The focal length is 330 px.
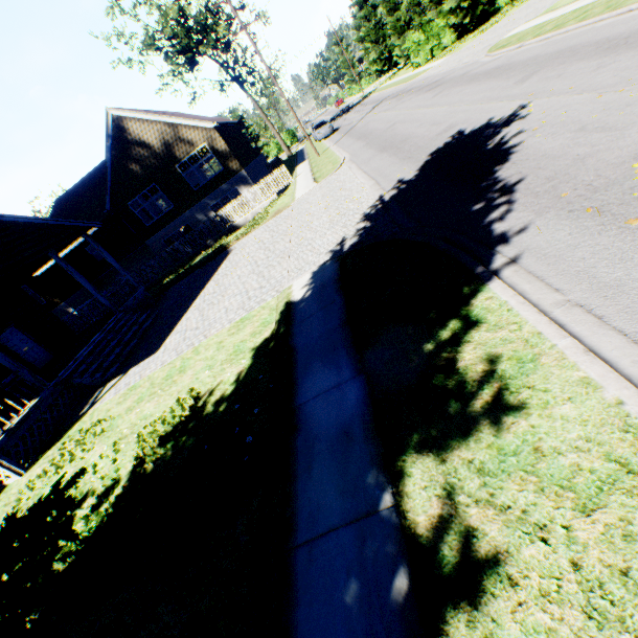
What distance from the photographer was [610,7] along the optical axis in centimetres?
1080

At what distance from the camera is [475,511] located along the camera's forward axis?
8.34 feet

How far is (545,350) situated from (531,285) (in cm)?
121

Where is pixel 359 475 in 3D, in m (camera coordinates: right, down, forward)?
(0.40, 1.55, 3.35)

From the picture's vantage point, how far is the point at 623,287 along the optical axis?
3325mm

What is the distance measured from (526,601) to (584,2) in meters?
21.4

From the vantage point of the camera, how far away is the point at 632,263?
137 inches

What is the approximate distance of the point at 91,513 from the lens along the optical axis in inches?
234

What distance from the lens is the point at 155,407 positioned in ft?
25.6

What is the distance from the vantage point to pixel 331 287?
6964 mm

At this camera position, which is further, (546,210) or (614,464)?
(546,210)

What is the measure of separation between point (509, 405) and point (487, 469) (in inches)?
24.7

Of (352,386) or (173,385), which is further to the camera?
(173,385)

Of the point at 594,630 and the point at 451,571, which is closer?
the point at 594,630

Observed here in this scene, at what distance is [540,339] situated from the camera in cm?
330

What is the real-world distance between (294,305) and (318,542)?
486 cm

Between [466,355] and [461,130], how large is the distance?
9.54 metres

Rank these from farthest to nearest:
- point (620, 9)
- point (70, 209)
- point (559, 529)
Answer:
point (70, 209), point (620, 9), point (559, 529)

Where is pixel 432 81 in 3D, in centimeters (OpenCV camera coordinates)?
(767, -1608, 2222)

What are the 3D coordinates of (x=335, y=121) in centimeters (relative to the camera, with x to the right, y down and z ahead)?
(233, -2803, 4708)

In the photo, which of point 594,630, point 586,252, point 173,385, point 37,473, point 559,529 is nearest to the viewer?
point 594,630

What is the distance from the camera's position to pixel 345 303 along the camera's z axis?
20.0 feet

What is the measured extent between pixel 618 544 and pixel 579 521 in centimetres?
20
